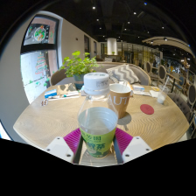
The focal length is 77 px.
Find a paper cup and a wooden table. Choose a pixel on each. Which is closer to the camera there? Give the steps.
Paper cup: at (120, 97), depth ~ 24.9 cm
Wooden table: at (44, 118), depth ~ 29.8 cm
Comparison: 24.9 < 29.8
Closer to the camera: paper cup
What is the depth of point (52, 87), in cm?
68.3
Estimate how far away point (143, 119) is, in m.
0.292
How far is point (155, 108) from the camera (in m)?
0.345
